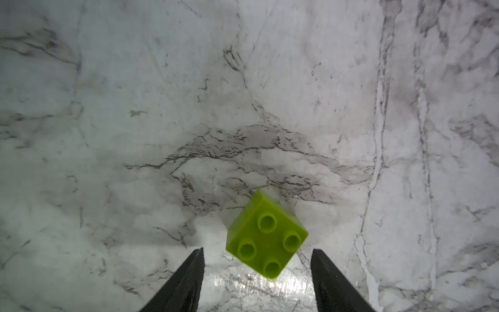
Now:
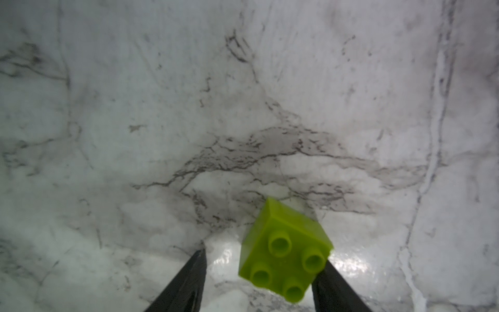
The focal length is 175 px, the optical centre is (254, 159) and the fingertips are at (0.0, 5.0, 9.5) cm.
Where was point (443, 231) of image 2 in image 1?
[388, 222]
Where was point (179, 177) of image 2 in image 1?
[171, 161]
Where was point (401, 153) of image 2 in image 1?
[355, 154]
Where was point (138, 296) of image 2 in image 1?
[112, 281]
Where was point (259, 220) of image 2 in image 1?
[251, 202]
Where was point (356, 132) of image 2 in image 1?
[322, 135]
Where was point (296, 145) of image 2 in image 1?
[274, 141]
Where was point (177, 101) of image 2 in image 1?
[178, 94]
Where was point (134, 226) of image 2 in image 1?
[120, 205]
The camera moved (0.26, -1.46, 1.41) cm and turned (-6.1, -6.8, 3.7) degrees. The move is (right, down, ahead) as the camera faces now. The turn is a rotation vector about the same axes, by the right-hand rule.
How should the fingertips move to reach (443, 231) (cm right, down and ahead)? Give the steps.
Same point in image 1: (388, 222)
Lens distortion: small
Without the rotation = (388, 222) rotated by (6.1, 6.8, -3.7) degrees = (423, 197)
Shift in y = 197 - 231 = -34 px
Pixels from centre = 197 - 159 = 38 px
Depth = (focal length × move down - pixels from centre × move ahead) / shift = (175 × (-1.46) - 38 × 1.41) / (-34) = (-255.5 - 53.58) / (-34) = -309.08 / (-34) = 9.1 cm
Right of the camera ≈ 9.9 cm
Down from the camera ≈ 3.6 cm
Offset = (right, down, depth) - fingertips = (9.9, 3.6, 9.1) - (0.0, 5.0, 9.5) = (9.9, -1.4, -0.4) cm
Between the fingers? no
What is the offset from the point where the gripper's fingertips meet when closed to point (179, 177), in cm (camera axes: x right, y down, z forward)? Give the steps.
Same point in image 1: (171, 161)
Lens distortion: small
Without the rotation = (171, 161) rotated by (6.1, 6.8, -3.7) degrees = (195, 147)
Shift in y = 147 - 177 = -30 px
Pixels from centre = 147 - 159 = -12 px
Depth = (focal length × move down - pixels from centre × move ahead) / shift = (175 × (-1.46) - (-12) × 1.41) / (-30) = (-255.5 - (-16.92)) / (-30) = -238.58 / (-30) = 8.0 cm
Right of the camera = (x - centre x) × depth / focal length = (179 - 254) × 8.0 / 175 = -3.4 cm
Down from the camera = (y - centre y) × depth / focal length = (177 - 159) × 8.0 / 175 = 0.8 cm
Offset = (right, down, depth) - fingertips = (-3.4, 0.8, 8.0) - (0.0, 5.0, 9.5) = (-3.4, -4.2, -1.5) cm
Between the fingers? no
